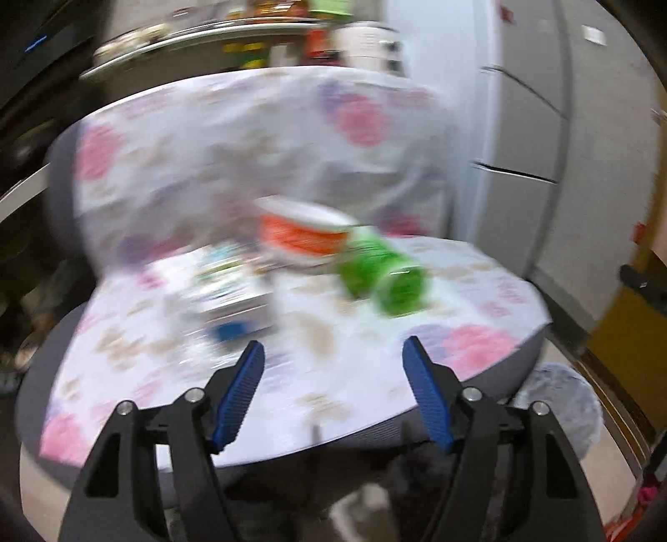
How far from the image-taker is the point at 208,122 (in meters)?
0.317

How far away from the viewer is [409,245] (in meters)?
0.484

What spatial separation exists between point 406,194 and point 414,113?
0.180 m

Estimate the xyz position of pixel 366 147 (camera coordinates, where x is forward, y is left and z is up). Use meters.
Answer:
(0.431, -0.063, 0.250)

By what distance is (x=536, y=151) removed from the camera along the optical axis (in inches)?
20.68

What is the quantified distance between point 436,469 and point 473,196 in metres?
0.623

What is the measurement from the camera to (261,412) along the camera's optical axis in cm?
19.9

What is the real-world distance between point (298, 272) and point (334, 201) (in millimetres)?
169

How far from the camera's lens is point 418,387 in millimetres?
92

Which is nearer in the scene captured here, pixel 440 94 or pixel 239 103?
pixel 239 103

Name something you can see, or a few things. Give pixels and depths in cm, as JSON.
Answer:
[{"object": "cup", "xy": [302, 236], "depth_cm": 33.9}]

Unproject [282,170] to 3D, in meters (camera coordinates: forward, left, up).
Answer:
(0.399, 0.086, 0.187)

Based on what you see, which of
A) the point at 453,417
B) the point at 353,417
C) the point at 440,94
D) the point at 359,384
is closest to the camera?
the point at 453,417

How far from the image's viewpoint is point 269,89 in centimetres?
34.0

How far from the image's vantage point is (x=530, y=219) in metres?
0.688

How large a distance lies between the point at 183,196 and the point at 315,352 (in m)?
0.320

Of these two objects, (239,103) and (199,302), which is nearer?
(199,302)

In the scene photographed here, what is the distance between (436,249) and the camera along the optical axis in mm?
463
